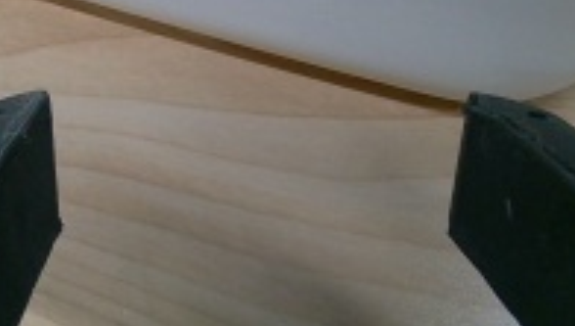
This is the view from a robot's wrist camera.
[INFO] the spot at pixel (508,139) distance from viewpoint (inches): 4
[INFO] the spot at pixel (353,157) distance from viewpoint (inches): 6
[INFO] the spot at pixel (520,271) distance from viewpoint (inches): 4
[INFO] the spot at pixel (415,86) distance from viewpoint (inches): 6
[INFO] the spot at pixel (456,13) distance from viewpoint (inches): 5
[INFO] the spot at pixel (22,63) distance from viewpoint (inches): 7
